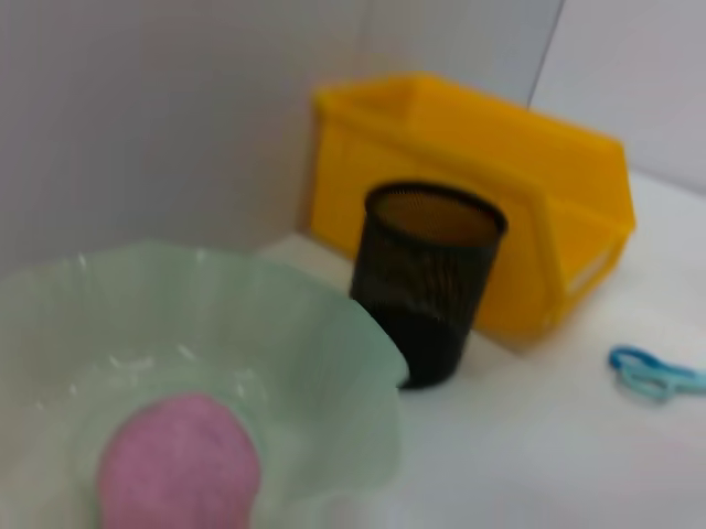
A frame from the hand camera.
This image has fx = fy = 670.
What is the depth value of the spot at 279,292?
39.0 centimetres.
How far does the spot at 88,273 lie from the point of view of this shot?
36.0 centimetres.
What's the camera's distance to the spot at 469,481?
34.7 centimetres.
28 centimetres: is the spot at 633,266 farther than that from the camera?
Yes.
